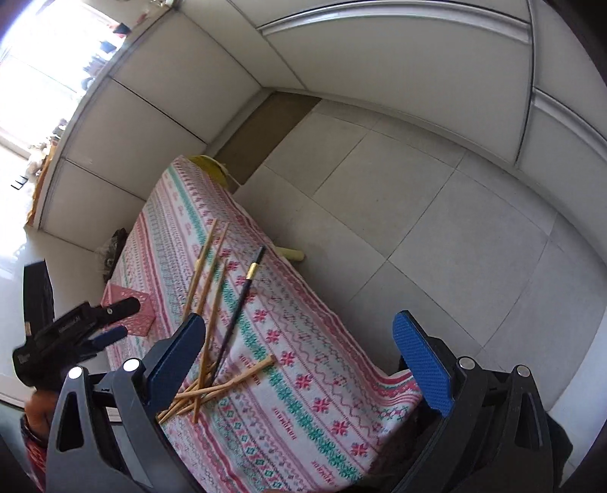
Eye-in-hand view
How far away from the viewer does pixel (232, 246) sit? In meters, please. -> 0.321 m.
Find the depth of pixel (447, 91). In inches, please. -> 11.9 in.
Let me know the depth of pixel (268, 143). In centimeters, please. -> 87.3 cm.
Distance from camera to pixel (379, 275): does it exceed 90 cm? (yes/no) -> No.
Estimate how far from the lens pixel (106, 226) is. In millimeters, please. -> 873 mm.
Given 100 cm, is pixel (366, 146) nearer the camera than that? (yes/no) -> Yes.
